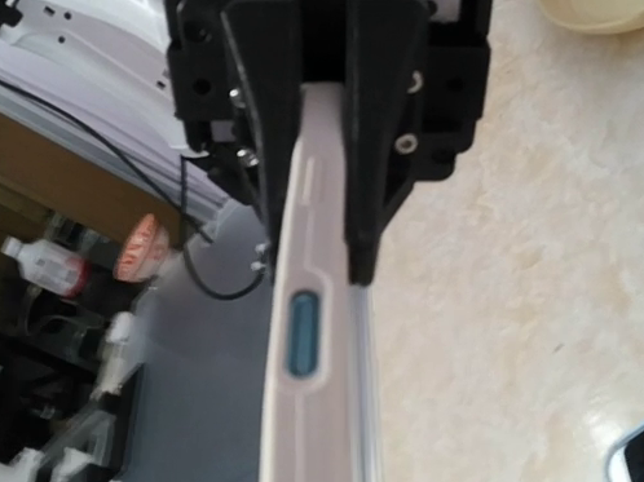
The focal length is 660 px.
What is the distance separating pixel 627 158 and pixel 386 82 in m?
0.26

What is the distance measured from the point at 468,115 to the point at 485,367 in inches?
8.34

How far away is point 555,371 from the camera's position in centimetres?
33.6

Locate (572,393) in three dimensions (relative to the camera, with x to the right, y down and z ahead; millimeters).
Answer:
(127, 78, 321)

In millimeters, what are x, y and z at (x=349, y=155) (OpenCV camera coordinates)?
(6, -19, 150)

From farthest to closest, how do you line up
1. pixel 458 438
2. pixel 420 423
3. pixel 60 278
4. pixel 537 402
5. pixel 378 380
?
pixel 60 278 → pixel 378 380 → pixel 420 423 → pixel 458 438 → pixel 537 402

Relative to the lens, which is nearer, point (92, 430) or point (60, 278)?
point (92, 430)

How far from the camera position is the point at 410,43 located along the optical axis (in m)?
0.17

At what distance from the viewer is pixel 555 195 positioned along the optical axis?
1.300 ft

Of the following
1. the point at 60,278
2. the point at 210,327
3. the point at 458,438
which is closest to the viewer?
the point at 458,438

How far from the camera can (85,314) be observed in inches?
133.80

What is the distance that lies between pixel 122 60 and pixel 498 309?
33.0 cm

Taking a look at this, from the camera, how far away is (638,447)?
0.876ft

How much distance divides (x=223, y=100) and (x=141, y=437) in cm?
65.3

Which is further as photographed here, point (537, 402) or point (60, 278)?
point (60, 278)

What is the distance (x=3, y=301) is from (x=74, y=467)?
9.629ft

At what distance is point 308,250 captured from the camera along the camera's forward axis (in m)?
0.12

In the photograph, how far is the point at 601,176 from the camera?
14.61 inches

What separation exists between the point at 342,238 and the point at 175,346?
72.2 cm

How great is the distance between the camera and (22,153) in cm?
163.9

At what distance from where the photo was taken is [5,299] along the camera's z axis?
345.5 cm

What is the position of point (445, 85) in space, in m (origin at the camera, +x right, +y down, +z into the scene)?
(0.039, -0.049, 0.203)
